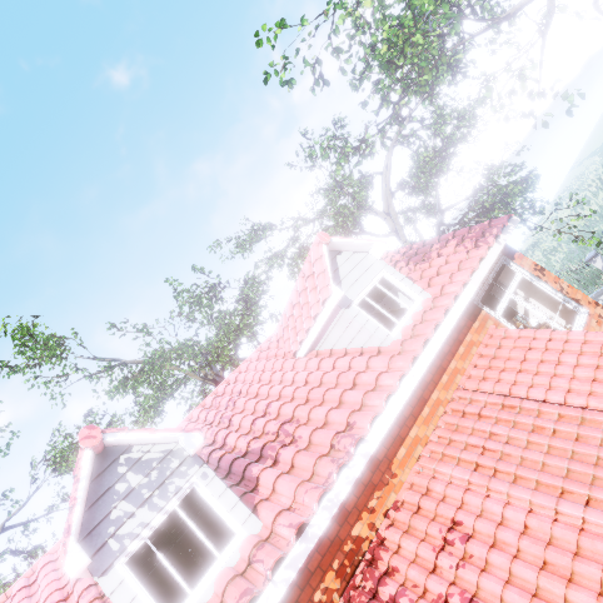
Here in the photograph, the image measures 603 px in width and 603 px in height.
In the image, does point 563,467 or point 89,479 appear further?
point 563,467

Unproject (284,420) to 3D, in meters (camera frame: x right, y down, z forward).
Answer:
(-0.38, 2.38, 8.28)

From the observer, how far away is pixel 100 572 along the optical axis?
17.3 feet

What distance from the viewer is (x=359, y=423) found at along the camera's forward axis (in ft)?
22.5

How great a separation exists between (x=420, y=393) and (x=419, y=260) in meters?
4.89

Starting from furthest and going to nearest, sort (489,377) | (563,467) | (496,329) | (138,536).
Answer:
(496,329), (489,377), (563,467), (138,536)

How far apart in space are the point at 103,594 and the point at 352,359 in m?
5.98

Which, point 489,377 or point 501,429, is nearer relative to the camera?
point 501,429

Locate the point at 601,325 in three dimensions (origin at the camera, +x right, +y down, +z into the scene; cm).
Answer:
(720, 54, 1051)

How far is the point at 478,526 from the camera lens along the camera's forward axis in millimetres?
6050

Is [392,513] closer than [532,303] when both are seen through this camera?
Yes

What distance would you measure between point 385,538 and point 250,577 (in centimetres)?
217

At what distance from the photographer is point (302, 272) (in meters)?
10.1

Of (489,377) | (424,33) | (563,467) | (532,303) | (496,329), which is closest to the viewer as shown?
(563,467)

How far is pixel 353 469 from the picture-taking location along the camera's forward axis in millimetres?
6308

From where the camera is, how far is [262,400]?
31.0 ft

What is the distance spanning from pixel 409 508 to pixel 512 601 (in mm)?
1714

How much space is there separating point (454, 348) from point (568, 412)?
7.65 feet

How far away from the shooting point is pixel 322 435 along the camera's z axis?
7.04 metres

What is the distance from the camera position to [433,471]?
23.3ft

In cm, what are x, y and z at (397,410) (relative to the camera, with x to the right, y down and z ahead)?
(156, 181, 704)

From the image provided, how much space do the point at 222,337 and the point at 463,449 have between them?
1348 cm

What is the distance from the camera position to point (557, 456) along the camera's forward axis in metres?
6.44
